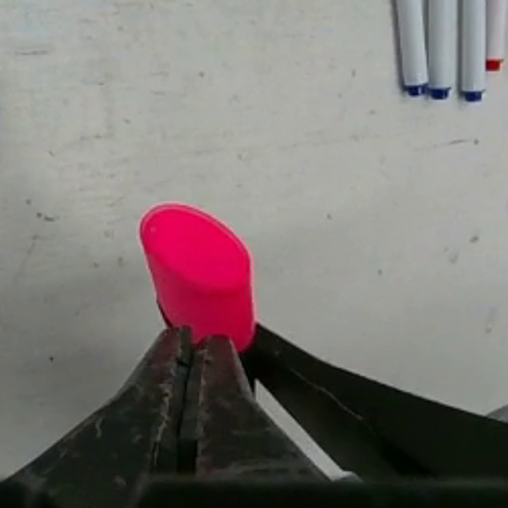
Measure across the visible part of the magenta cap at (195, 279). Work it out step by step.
Physical size ≈ 2.0 cm
Opposite edges: (156, 290), (251, 264)
Size in the image = √((251 - 156)² + (290 - 264)²) = 98 px
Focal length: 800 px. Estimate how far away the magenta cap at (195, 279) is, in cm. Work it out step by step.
Depth = focal length × physical size / size in the image = 800 × 2.0 / 98 = 16.3 cm
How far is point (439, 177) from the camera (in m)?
0.364
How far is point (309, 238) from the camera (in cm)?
33.1
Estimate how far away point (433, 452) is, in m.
0.167
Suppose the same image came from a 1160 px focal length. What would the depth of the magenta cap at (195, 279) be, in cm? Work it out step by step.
Depth = focal length × physical size / size in the image = 1160 × 2.0 / 98 = 23.7 cm
